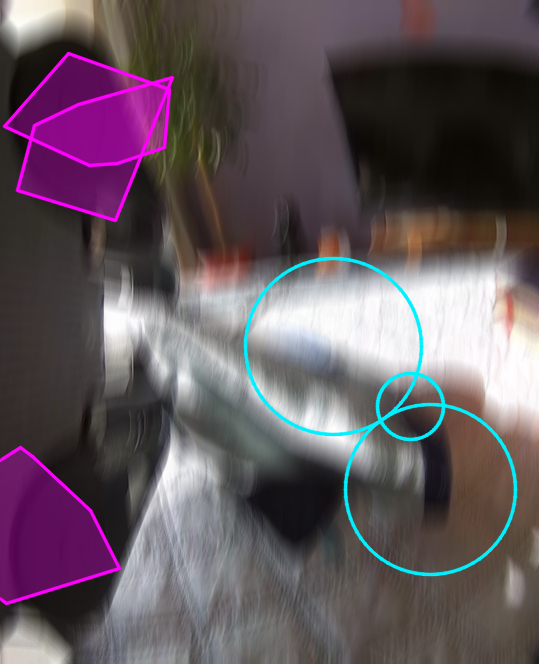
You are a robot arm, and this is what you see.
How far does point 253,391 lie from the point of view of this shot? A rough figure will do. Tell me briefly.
The distance from the camera to point 253,391 is 9 cm.
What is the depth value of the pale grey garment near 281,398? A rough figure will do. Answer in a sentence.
From where the picture was taken, the pale grey garment near 281,398 is about 8 cm away.
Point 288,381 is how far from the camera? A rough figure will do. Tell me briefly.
Point 288,381 lies at roughly 9 cm from the camera.
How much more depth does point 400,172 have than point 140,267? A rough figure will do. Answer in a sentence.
The front-to-back separation from point 140,267 back to point 400,172 is 85 cm.
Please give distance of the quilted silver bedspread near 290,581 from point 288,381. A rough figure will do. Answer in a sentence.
The quilted silver bedspread near 290,581 and point 288,381 sit about 14 cm from each other.
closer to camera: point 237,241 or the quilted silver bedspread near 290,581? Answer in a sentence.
Comparing point 237,241 with the quilted silver bedspread near 290,581, the nearer to the camera is the quilted silver bedspread near 290,581.
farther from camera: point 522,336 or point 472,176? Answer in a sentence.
Between point 522,336 and point 472,176, the more distant from the lens is point 472,176.
